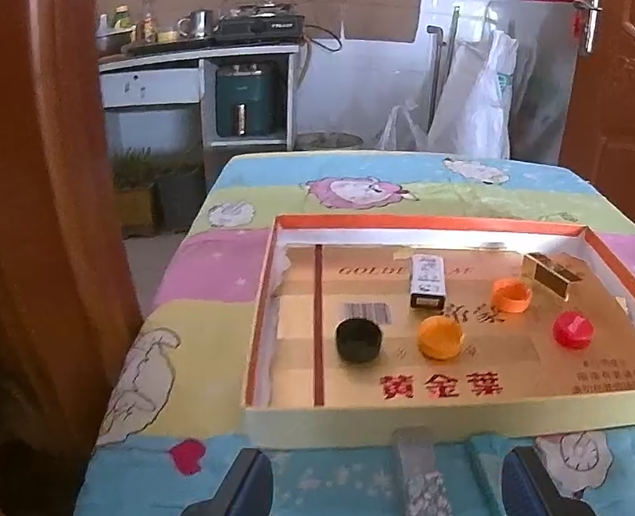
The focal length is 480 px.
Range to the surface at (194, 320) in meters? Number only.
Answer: 0.337
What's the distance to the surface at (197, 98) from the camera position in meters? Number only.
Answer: 1.660
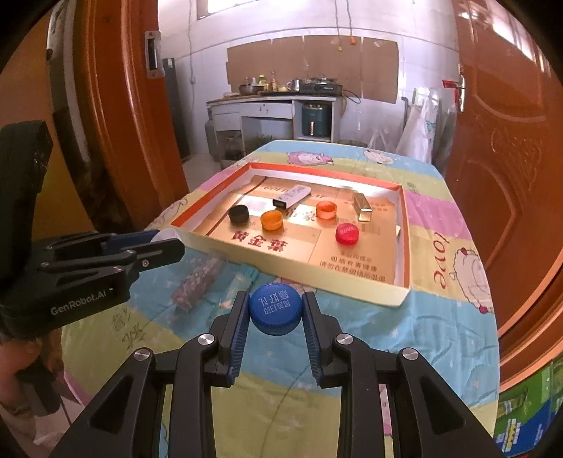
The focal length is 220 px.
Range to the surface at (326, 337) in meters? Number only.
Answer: 0.076
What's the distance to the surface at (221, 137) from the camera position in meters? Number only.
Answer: 1.971
